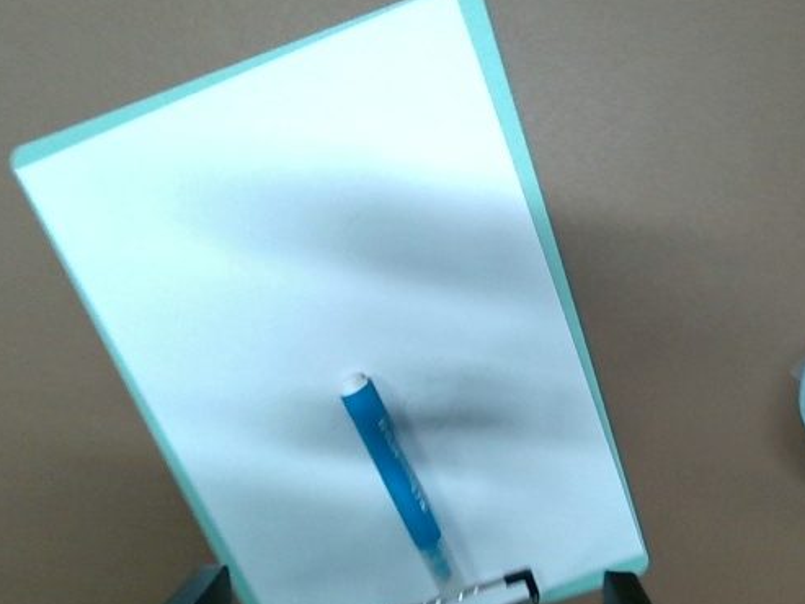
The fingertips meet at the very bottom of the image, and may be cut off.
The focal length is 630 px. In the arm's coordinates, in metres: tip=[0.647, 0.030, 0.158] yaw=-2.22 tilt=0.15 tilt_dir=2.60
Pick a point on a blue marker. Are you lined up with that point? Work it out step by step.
Blue marker: at (360, 395)
Where the gripper would land: (433, 394)
Offset right in the image ≈ -0.036 m
Offset up in the image ≈ 0.004 m
Image right, in the arm's axes = (cos(yaw), sin(yaw)) = (cos(-2.22), sin(-2.22)) = (-0.605, -0.797)
Image up, in the arm's axes = (-sin(yaw), cos(yaw)) = (0.797, -0.605)
Move = offset right × image right + offset up × image up = -0.036 × (-0.605, -0.797) + 0.004 × (0.797, -0.605) = (0.025, 0.026) m
Goal = tip + move = (0.647, 0.030) + (0.025, 0.026) = (0.672, 0.056) m
Length of the move = √(0.025² + 0.026²) = 0.036 m
Lined up (within 0.02 m)? 0.036 ≥ 0.02, so no
